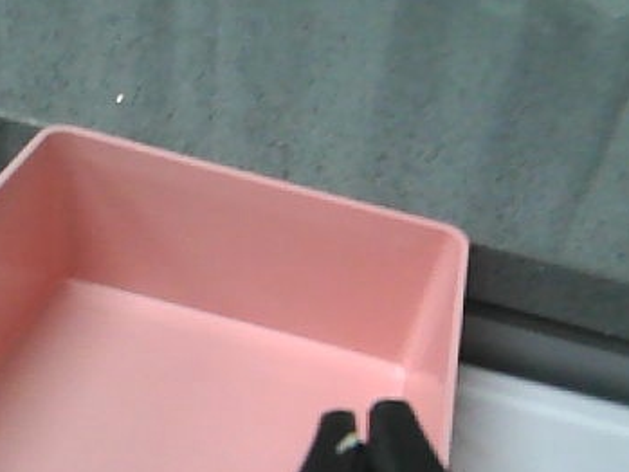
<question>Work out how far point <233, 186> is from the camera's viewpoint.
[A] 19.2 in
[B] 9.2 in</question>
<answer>[A] 19.2 in</answer>
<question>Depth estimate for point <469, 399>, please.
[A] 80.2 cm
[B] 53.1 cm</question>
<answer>[B] 53.1 cm</answer>
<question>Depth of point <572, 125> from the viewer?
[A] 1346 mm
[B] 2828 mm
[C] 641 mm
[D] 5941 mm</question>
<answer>[C] 641 mm</answer>
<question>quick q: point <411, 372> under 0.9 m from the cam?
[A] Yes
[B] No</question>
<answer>[A] Yes</answer>
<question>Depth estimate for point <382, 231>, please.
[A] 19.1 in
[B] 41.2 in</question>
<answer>[A] 19.1 in</answer>
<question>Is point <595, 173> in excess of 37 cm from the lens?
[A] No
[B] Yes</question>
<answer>[B] Yes</answer>
